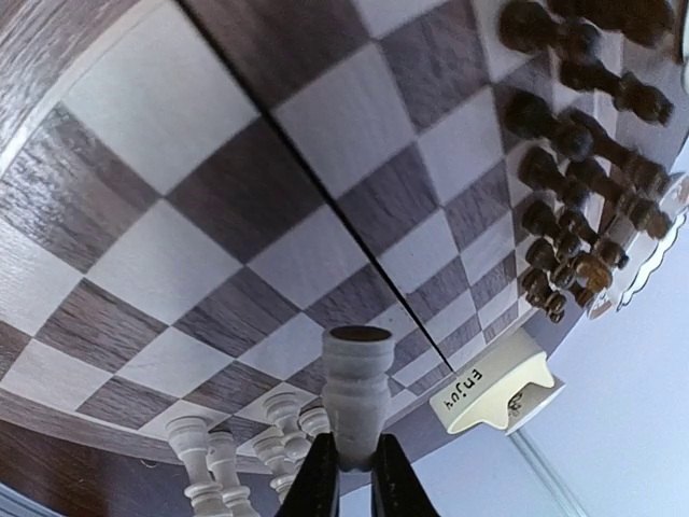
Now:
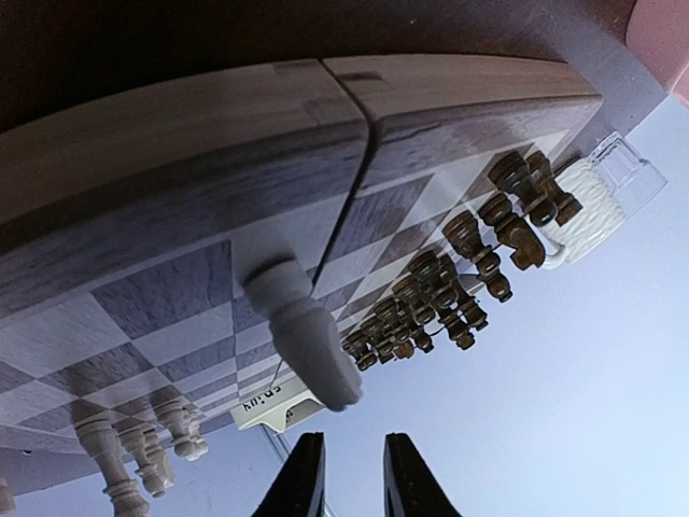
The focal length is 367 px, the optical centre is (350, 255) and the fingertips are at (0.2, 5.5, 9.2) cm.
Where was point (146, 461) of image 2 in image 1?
[283, 469]
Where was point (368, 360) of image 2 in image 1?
[555, 302]
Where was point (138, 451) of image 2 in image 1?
[275, 460]
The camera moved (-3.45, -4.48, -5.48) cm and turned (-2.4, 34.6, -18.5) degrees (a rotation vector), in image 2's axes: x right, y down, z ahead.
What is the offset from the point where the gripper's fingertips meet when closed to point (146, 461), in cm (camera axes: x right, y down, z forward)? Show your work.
Match in image 1: (283, 469)
Lens distortion: too large to triangulate
Depth by eye ~ 16.7 cm
Right of the camera ~ -11.8 cm
Down from the camera ~ 12.0 cm
Offset = (right, down, depth) - fingertips = (-11.8, 12.0, 16.7) - (0.2, 5.5, 9.2) = (-12.0, 6.5, 7.5) cm
Would closing now pinch that exact spot? no
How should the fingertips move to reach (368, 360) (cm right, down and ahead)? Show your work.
Match in image 1: (555, 302)
Lens distortion: too large to triangulate
Depth by eye ~ 27.0 cm
Right of the camera ~ 1.4 cm
Down from the camera ~ 7.9 cm
Offset = (right, down, depth) - fingertips = (1.4, 7.9, 27.0) - (0.2, 5.5, 9.2) = (1.2, 2.4, 17.8) cm
Would closing now pinch that exact spot? no
